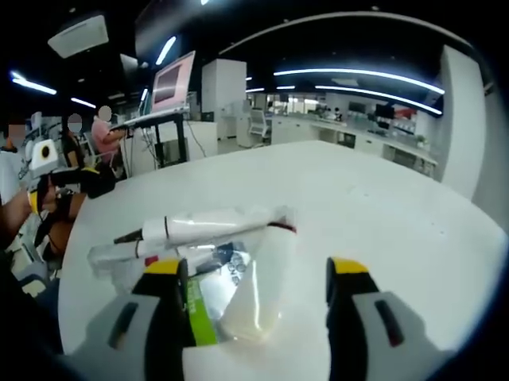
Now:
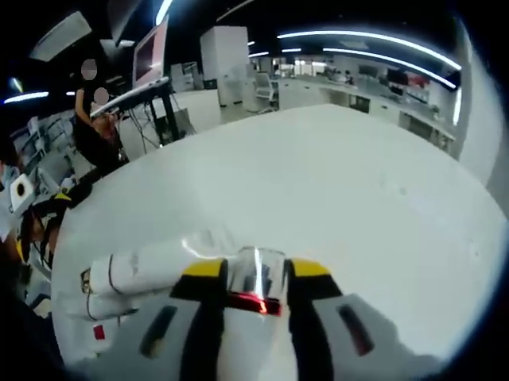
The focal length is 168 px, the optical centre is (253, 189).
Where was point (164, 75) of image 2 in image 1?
[186, 104]
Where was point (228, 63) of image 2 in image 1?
[226, 96]
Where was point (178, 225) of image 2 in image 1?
[211, 209]
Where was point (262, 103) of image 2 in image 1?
[255, 139]
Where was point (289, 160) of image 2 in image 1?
[284, 177]
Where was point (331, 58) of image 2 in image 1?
[323, 95]
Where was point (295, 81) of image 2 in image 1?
[287, 119]
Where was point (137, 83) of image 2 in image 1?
[156, 107]
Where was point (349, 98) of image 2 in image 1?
[337, 134]
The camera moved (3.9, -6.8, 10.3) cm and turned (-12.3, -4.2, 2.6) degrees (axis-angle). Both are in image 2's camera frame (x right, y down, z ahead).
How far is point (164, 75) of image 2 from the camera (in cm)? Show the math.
In image 1: (186, 104)
Lens distortion: too large to triangulate
Estimated depth ≈ 35.9 cm
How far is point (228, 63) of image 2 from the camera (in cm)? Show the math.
In image 1: (226, 96)
Lens distortion: too large to triangulate
Estimated depth ≈ 325.4 cm
